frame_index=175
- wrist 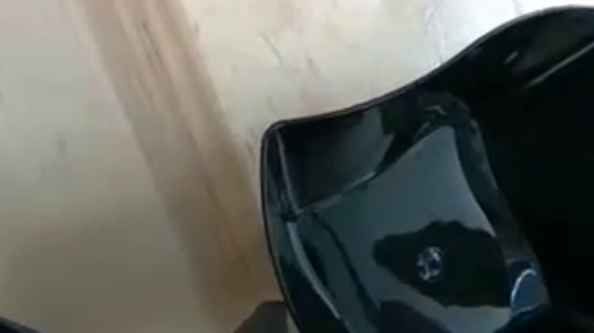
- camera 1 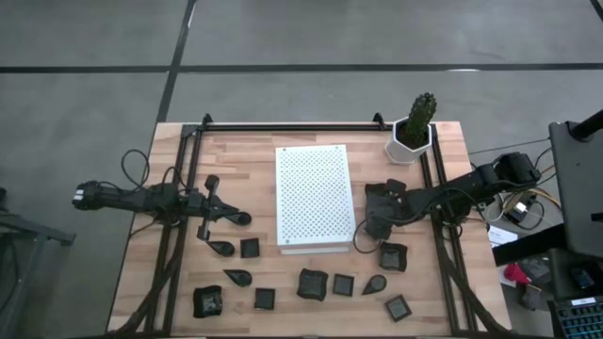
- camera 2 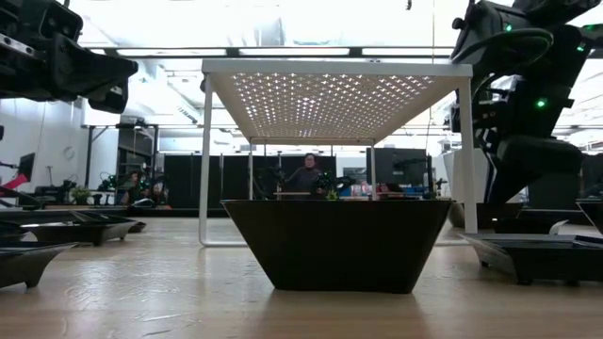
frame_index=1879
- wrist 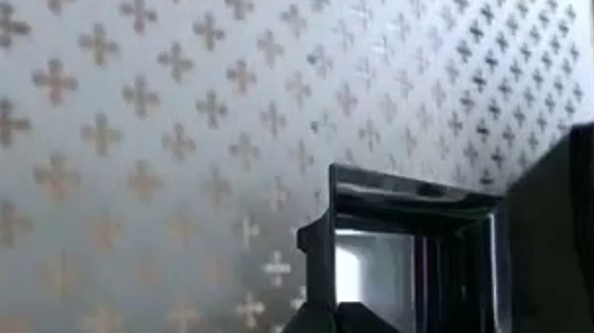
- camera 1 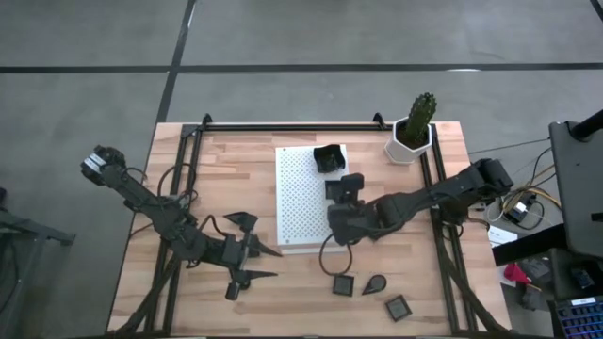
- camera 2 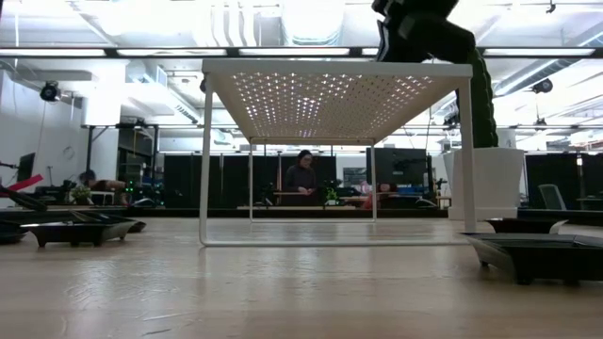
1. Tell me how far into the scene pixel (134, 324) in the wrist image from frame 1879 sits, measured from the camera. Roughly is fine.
~109 mm
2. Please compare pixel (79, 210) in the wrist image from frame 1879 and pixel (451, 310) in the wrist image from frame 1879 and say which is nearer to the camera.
pixel (79, 210) in the wrist image from frame 1879
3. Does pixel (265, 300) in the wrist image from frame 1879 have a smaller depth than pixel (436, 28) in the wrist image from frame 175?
yes
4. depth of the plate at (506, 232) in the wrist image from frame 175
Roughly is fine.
~138 mm
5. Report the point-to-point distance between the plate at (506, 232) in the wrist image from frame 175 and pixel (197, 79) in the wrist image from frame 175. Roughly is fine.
~73 mm
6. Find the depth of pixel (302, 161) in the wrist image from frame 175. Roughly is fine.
~122 mm
